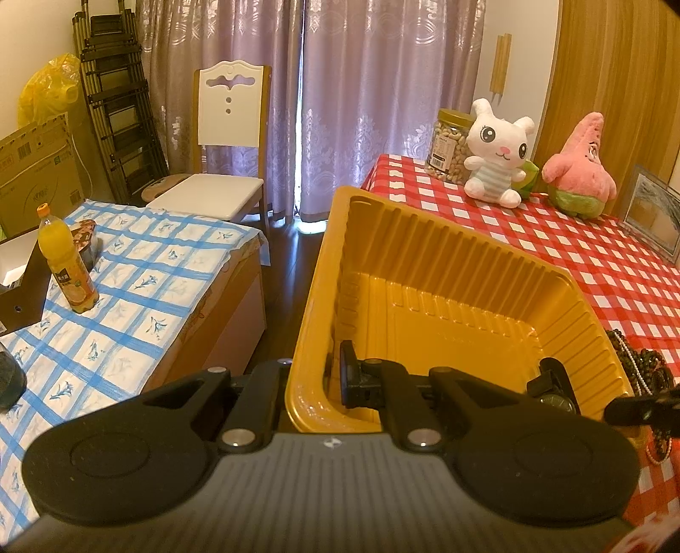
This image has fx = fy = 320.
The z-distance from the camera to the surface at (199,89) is 1193 millimeters.
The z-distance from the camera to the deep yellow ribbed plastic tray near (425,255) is 274 millimeters.
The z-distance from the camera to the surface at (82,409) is 409 millimeters.
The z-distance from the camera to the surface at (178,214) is 953 millimeters.
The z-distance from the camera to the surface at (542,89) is 540 millimeters.
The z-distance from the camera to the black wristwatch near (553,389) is 206 millimeters.
